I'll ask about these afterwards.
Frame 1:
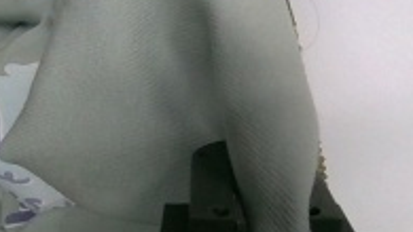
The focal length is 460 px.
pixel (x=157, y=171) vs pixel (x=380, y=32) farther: Pixel (x=380, y=32)
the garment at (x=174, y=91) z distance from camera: 119 millimetres
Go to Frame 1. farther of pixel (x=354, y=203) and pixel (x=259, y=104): Pixel (x=354, y=203)
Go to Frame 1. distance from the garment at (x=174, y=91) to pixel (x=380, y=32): 205 millimetres
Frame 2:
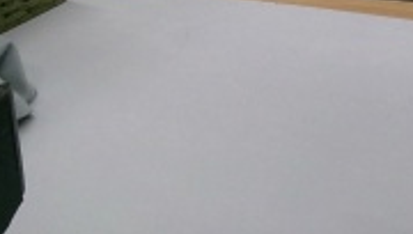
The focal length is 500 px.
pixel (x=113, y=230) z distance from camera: 261 millimetres
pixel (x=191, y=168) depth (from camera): 296 millimetres
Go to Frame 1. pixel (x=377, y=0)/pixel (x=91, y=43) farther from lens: Pixel (x=377, y=0)
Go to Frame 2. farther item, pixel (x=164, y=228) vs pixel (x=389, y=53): Pixel (x=389, y=53)
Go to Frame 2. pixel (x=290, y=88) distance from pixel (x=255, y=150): 75 millimetres
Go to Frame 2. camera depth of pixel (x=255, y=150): 306 millimetres
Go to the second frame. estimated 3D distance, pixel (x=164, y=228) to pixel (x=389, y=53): 237 millimetres
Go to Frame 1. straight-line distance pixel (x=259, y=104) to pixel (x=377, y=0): 224 millimetres
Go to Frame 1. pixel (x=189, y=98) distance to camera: 117 millimetres
